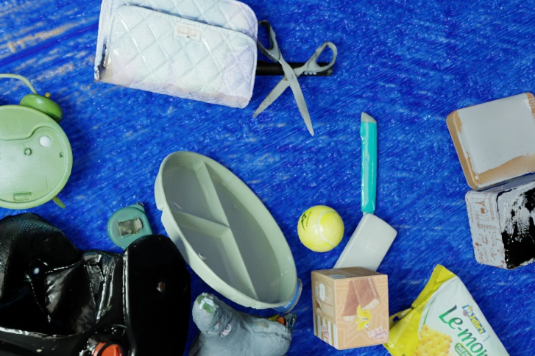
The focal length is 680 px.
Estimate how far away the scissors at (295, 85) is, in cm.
92.4
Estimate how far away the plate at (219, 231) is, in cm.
82.6
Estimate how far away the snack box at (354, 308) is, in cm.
92.9
